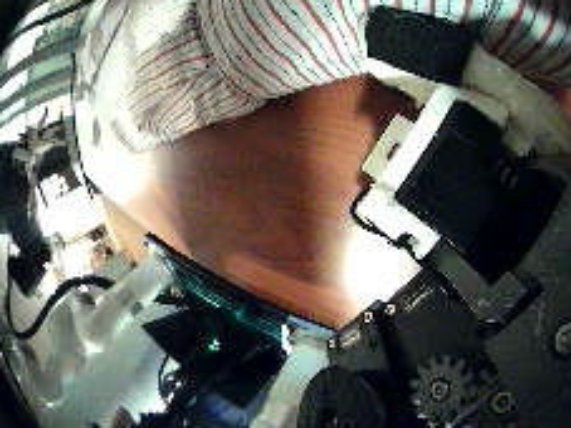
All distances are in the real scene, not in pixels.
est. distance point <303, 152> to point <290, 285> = 12 cm
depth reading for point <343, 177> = 10 cm
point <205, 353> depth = 36 cm
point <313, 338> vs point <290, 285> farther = point <313, 338>
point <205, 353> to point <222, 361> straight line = 5 cm
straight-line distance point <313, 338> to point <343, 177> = 30 cm
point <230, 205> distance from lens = 15 cm
